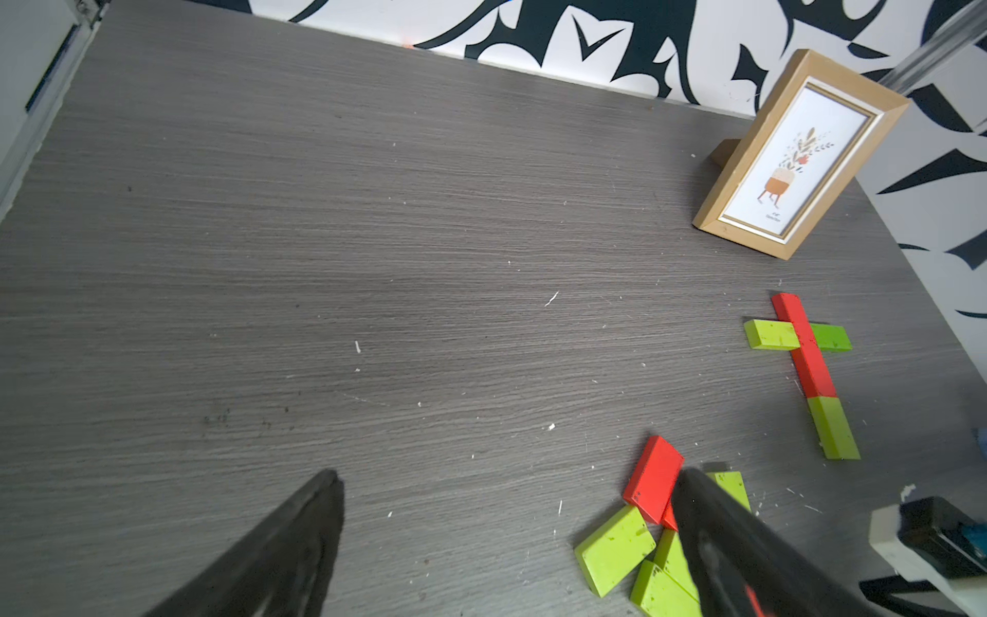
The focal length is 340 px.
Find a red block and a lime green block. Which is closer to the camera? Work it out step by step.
Red block: pixel (656, 472), depth ≈ 29.5 cm
Lime green block: pixel (618, 545), depth ≈ 26.4 cm
Depths: 26.4 < 29.5
Answer: lime green block
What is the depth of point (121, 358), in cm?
24.0
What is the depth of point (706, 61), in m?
0.571
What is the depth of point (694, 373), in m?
0.365
